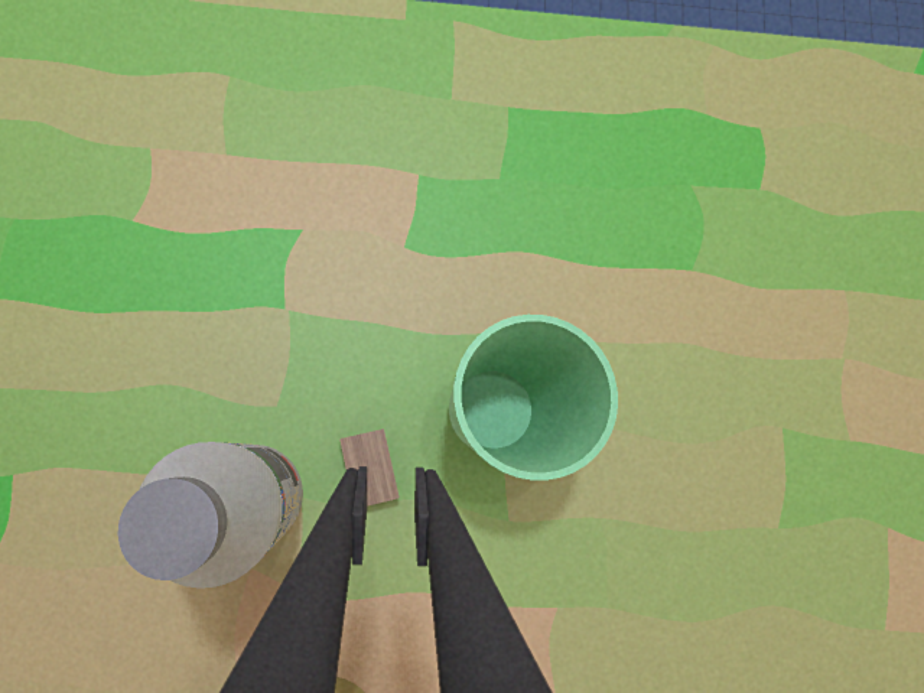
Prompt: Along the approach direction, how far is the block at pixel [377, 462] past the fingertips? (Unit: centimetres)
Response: Estimated 16.3 cm.

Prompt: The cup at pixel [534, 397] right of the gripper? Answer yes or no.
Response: Yes.

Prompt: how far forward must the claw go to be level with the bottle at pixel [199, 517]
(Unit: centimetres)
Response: About 2.6 cm along the axis.

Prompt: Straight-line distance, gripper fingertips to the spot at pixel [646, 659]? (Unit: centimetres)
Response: Around 26.0 cm to the spot at pixel [646, 659].

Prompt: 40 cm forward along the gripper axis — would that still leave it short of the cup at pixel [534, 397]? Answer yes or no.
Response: No.

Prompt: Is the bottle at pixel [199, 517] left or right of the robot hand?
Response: From what I can see, left.

